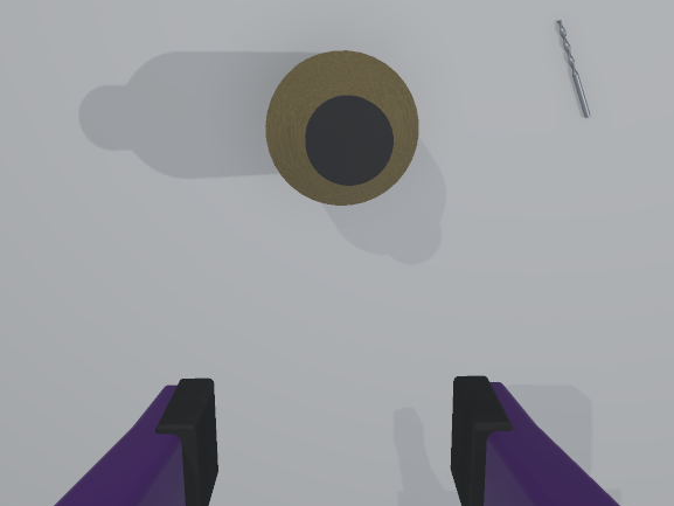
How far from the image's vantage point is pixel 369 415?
42.5 centimetres

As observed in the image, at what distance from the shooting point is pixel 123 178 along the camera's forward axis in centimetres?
38.2

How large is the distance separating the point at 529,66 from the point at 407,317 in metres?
0.151

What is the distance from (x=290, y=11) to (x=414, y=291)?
164mm

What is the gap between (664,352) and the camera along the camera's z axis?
1.390 feet

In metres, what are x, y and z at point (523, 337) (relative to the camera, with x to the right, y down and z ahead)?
(0.108, 0.049, 0.417)

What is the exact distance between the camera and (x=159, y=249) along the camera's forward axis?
1.290 ft

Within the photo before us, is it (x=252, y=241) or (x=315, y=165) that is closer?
(x=315, y=165)

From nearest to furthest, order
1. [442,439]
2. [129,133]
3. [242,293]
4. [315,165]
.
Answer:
[315,165] → [129,133] → [242,293] → [442,439]

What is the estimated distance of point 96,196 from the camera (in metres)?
0.384

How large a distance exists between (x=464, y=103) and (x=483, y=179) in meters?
0.042

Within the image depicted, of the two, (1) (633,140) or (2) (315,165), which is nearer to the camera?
(2) (315,165)

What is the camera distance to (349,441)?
1.406 feet

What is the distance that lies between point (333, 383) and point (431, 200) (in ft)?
0.394

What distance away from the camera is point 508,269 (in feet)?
1.331

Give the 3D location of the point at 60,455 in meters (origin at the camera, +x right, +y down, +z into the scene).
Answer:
(-0.162, 0.118, 0.422)

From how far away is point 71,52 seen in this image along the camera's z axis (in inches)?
14.35
